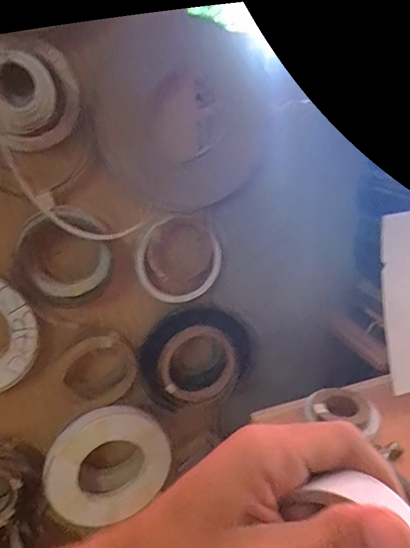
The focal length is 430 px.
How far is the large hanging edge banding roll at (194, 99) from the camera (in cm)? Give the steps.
Endpoints: (183, 10), (183, 211)
True span ≈ 41.9 cm
Span in the image = 211 − 10 = 201 px
Distance from the camera = focal length × true span ÷ span in the image = 430 × 41.9 ÷ 201 = 89.6 cm
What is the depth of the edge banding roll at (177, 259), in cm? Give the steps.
Endpoints: (176, 215), (176, 303)
True span ≈ 19.8 cm
Span in the image = 303 − 215 = 88 px
Distance from the camera = focal length × true span ÷ span in the image = 430 × 19.8 ÷ 88 = 96.8 cm
